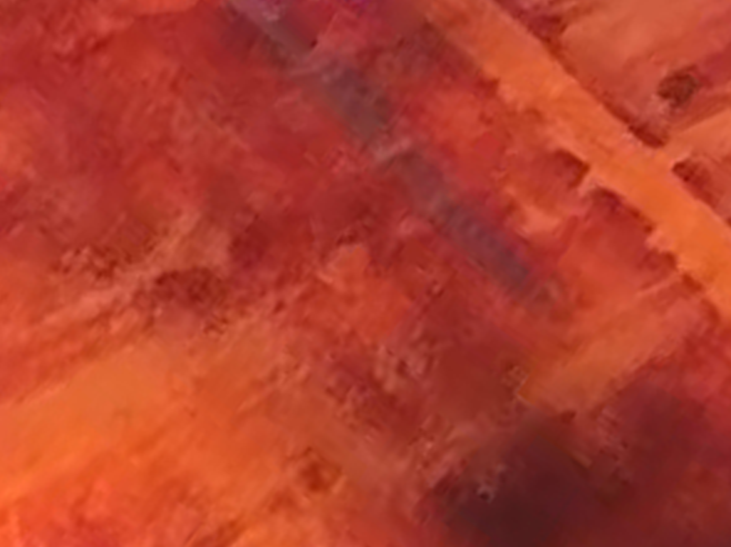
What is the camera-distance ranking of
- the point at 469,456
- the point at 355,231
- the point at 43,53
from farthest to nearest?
the point at 43,53 > the point at 355,231 > the point at 469,456

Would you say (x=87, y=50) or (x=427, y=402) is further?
(x=87, y=50)

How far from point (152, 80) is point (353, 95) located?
7.8 centimetres

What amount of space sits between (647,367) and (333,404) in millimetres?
108

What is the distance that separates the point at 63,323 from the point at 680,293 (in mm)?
215

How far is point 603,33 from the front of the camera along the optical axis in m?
0.65

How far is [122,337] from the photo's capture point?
53.6cm

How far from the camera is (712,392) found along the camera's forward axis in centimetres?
53.8

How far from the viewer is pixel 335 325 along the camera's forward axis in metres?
0.54

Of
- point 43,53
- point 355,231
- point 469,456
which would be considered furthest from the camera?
point 43,53

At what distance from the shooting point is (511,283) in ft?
1.85

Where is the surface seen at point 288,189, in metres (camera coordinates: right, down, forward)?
(-0.028, -0.031, 0.584)

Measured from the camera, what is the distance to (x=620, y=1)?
665 mm

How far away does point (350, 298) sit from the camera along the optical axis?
55.2cm

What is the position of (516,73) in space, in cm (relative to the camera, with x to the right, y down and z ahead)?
(6.0, -8.1, 64.4)

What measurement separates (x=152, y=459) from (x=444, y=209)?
6.10 inches

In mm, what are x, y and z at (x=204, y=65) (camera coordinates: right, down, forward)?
(-63, -81, 618)

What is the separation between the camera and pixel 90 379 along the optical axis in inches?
20.50

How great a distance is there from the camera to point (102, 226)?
56.4 centimetres

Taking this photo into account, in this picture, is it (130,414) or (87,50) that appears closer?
(130,414)

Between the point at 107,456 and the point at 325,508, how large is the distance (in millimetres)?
71

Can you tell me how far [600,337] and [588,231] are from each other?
0.173 ft
